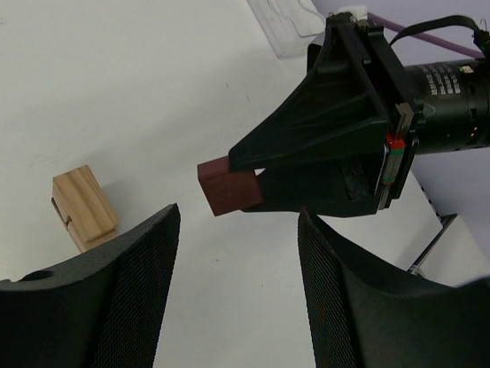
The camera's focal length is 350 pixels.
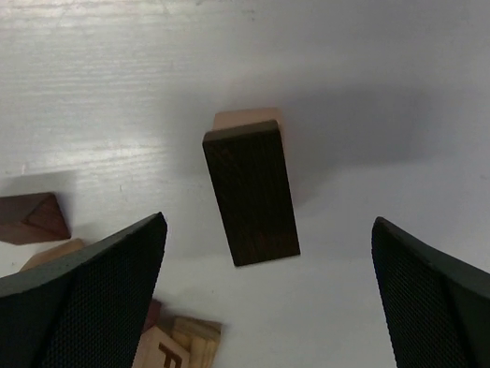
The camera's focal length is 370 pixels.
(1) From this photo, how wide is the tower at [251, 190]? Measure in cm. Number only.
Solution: 2.9
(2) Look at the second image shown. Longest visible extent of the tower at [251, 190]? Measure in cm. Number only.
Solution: 6.9
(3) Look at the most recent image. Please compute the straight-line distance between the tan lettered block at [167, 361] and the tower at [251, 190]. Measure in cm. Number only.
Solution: 12.0
